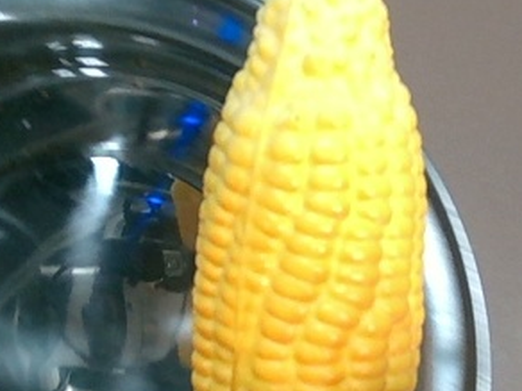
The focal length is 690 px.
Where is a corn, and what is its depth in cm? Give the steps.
Location: (313, 209)
Edges: (196, 254), (421, 261)
Size in the image = √((421 − 196)² + (261 − 254)²) = 225 px
True size ≈ 4.1 cm
Depth = focal length × true size ÷ size in the image = 690 × 4.1 ÷ 225 = 12.6 cm
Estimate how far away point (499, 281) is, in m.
0.346
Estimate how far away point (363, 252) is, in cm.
11.7
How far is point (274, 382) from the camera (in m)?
0.119
